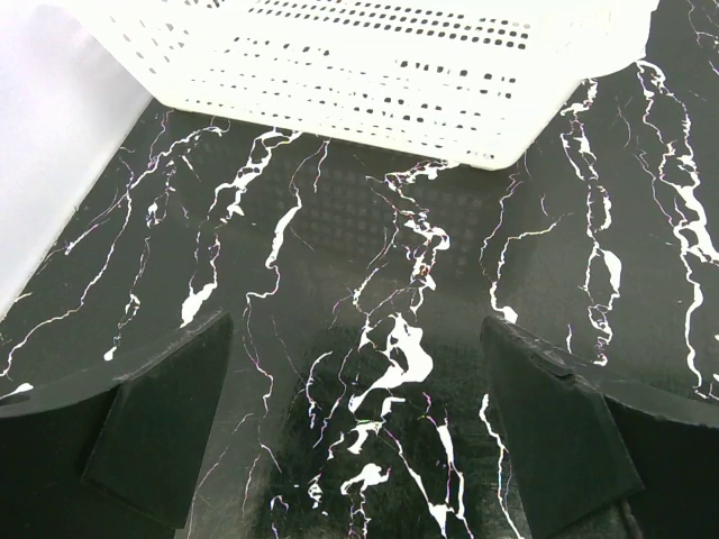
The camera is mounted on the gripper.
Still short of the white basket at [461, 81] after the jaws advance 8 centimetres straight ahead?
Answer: yes
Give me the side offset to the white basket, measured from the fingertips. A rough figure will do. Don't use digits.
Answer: five centimetres to the right
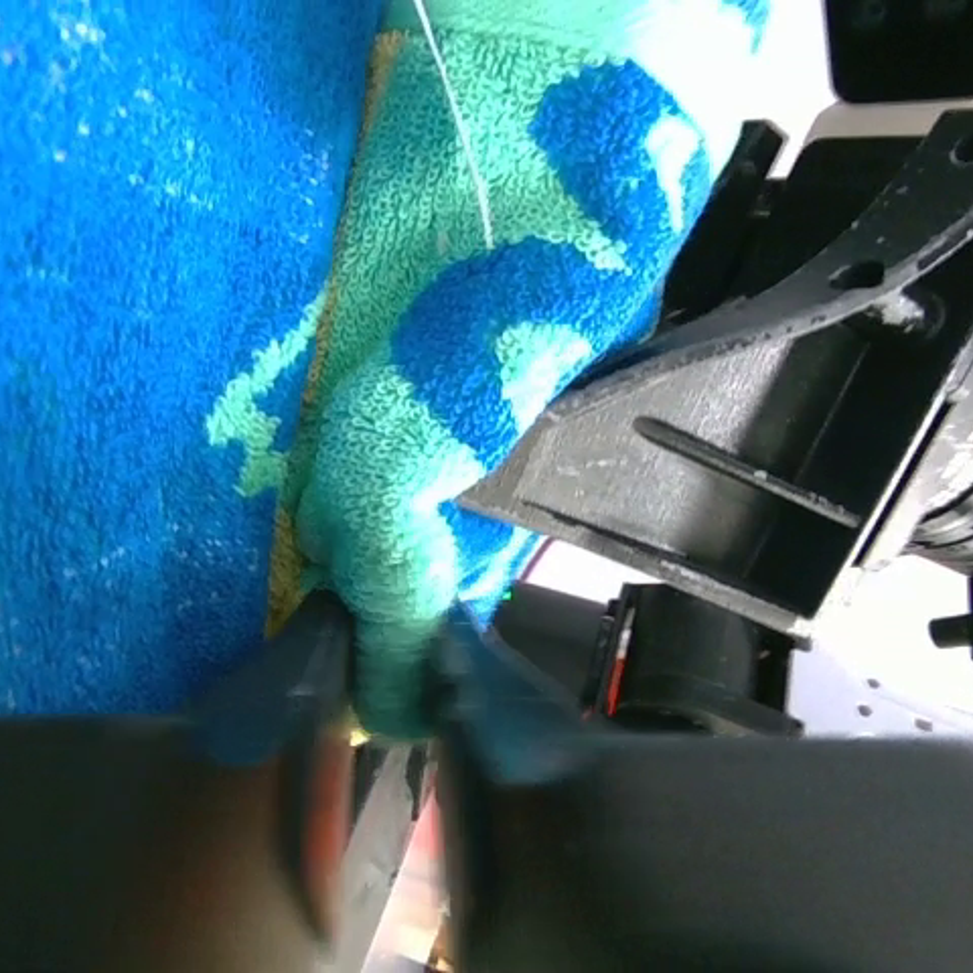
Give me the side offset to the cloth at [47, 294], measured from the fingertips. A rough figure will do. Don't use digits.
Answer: three centimetres to the left
